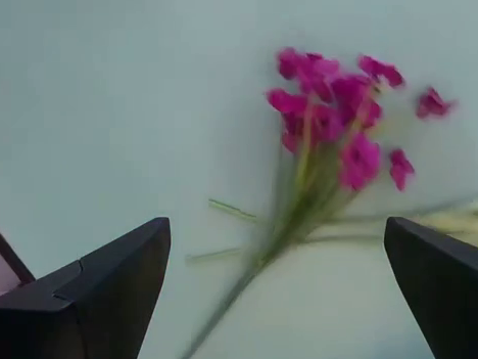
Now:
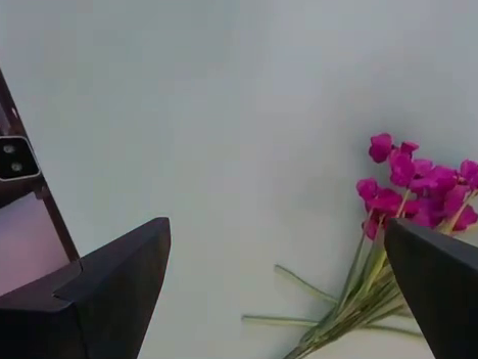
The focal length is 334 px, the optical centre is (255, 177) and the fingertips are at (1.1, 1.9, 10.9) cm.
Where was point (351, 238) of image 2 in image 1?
[274, 157]
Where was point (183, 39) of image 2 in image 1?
out of view
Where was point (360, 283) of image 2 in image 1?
[288, 197]
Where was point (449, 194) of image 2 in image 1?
[355, 95]
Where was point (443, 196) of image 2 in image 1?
[350, 98]
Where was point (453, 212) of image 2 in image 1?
[362, 112]
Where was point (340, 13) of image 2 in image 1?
out of view
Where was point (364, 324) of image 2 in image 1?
[298, 239]
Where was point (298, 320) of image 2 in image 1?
[239, 249]
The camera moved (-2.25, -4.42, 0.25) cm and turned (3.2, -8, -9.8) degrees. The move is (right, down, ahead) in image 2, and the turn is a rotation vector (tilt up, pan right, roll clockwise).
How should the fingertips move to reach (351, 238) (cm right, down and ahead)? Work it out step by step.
In image 1: (274, 157)
Lens distortion: small
Without the rotation = (274, 157) rotated by (-3.2, 8, 9.8) degrees = (323, 183)
Shift in y = 183 - 238 = -55 px
Pixels from centre = 183 - 177 = 6 px
Depth = (focal length * move down - pixels from centre * move ahead) / shift = (334 * (-4.42) - 6 * 0.25) / (-55) = (-1476.28 - 1.5) / (-55) = -1477.78 / (-55) = 26.9 cm
Right of the camera = (x - centre x) * depth / focal length = (351 - 255) * 26.9 / 334 = 7.7 cm
Down from the camera = (y - centre y) * depth / focal length = (238 - 177) * 26.9 / 334 = 4.9 cm
Offset = (right, down, depth) - fingertips = (7.7, 4.9, 26.9) - (1.1, 1.9, 10.9) = (6.6, 3.0, 16.0) cm
Would closing now pinch that exact spot? no
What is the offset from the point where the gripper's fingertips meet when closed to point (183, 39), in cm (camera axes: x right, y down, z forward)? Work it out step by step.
In image 1: out of view, so can't triangulate
Depth by eye: about 28.7 cm
Right of the camera = (x - centre x) * depth / focal length = (183 - 255) * 28.7 / 334 = -6.2 cm
Down from the camera = (y - centre y) * depth / focal length = (39 - 177) * 28.7 / 334 = -11.9 cm
Offset = (right, down, depth) - fingertips = (-6.2, -11.9, 28.7) - (1.1, 1.9, 10.9) = (-7.3, -13.8, 17.8) cm
Would closing now pinch that exact spot? no
